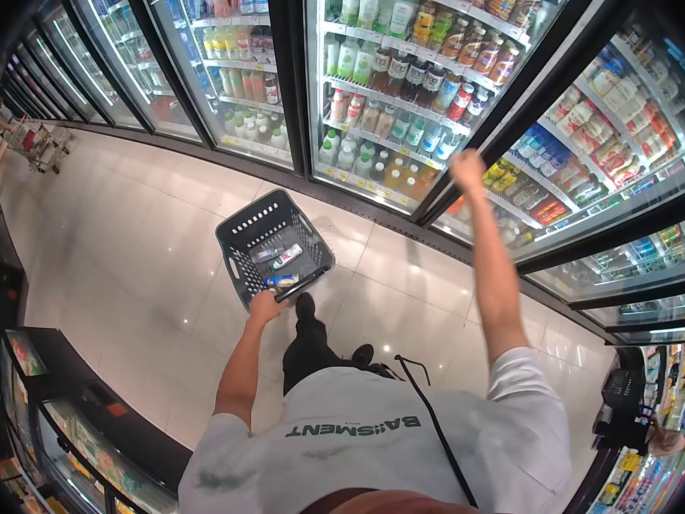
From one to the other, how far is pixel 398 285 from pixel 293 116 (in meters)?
1.081

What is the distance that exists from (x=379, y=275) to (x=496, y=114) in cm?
115.4

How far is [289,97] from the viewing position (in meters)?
0.794

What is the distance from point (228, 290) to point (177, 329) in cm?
87.0

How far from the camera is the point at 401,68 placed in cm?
74.9

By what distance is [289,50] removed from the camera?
585mm

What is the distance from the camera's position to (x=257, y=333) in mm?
576

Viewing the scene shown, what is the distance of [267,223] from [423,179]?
2.894ft

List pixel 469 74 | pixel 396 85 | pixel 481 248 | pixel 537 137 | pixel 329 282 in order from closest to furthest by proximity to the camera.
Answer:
pixel 481 248 → pixel 469 74 → pixel 537 137 → pixel 396 85 → pixel 329 282

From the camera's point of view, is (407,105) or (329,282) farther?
(329,282)

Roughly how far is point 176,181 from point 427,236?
1847 millimetres

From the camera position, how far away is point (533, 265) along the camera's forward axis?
1.328 m

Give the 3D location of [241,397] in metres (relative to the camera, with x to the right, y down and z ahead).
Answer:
(-0.197, 0.271, 0.430)

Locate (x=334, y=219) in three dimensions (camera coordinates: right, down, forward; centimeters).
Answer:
(-5.1, -24.2, 170.0)

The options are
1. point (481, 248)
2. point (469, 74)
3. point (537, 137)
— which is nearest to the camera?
point (481, 248)

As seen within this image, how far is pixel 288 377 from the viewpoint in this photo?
2.207ft

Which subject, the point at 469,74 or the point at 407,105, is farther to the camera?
the point at 407,105

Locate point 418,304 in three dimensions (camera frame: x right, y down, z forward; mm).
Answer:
(454, 281, 1511)

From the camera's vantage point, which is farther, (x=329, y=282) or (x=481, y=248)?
(x=329, y=282)

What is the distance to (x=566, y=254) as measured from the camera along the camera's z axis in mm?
1117

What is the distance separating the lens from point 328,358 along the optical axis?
74.7cm

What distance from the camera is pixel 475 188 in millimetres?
459

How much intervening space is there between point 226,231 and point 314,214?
0.686 metres
